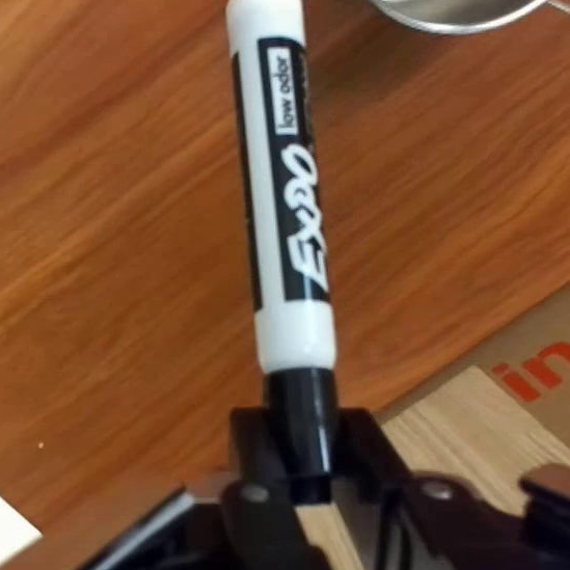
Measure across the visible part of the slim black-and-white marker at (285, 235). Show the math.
Physical size ≈ 1.5 cm
Opposite edges: (248, 239), (322, 232)
Size in pixels = sqrt((322 - 248)^2 + (239 - 232)^2) = 74 px
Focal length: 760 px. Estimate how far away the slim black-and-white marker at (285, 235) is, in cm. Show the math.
Distance = focal length * physical size / size in pixels = 760 * 1.5 / 74 = 15.4 cm
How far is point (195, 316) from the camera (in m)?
0.328
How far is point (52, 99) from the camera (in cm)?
28.0
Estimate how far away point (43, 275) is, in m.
0.310
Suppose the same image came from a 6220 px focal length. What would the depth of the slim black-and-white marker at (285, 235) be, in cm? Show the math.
Distance = focal length * physical size / size in pixels = 6220 * 1.5 / 74 = 126.1 cm
